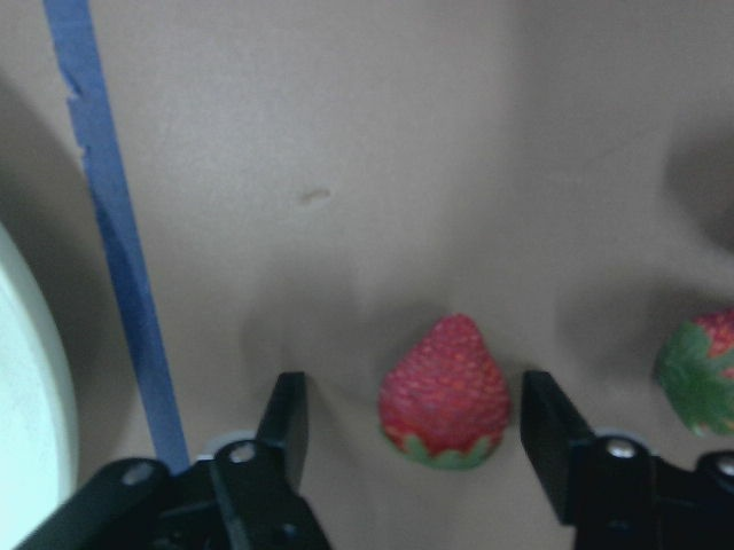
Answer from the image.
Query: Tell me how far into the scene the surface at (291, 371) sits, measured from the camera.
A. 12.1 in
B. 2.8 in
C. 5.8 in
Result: C
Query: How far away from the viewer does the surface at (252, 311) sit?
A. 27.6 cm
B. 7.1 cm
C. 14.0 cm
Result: C
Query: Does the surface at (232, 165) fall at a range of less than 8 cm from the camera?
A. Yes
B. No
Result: B
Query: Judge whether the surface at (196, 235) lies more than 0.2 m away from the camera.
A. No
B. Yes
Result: A
